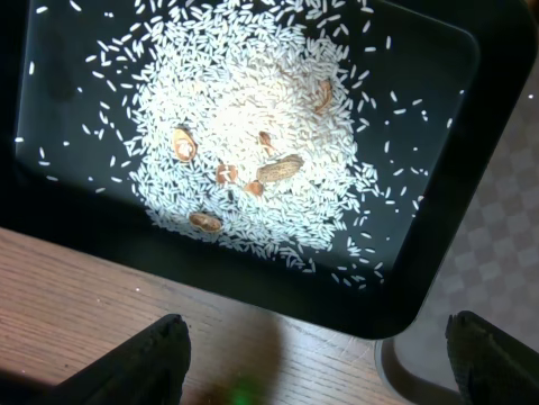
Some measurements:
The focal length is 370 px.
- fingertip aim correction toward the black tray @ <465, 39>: Right 83 millimetres / up 65 millimetres
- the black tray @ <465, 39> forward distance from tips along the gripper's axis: 147 millimetres
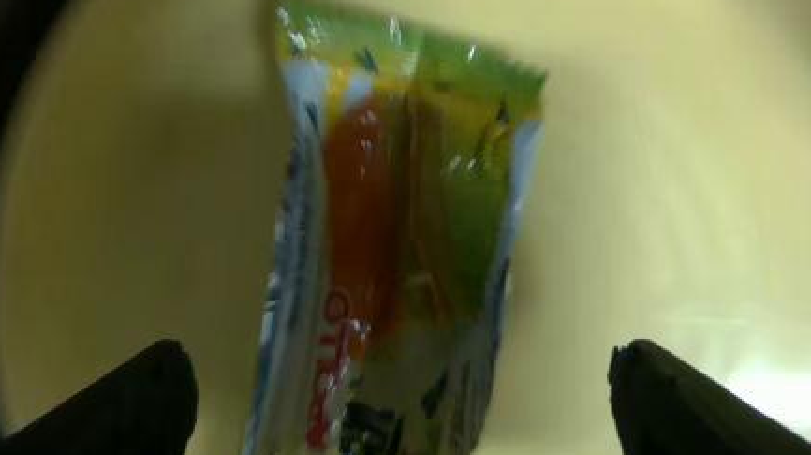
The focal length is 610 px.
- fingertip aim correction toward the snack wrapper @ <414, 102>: Right 4 millimetres / up 33 millimetres
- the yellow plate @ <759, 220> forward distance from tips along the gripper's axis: 27 millimetres
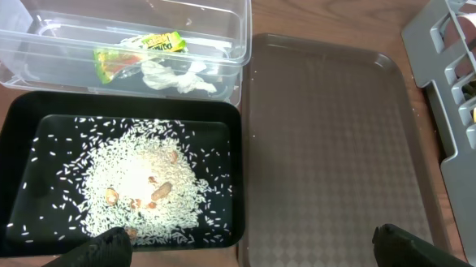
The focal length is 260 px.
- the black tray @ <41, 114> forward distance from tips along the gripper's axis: 250 millimetres
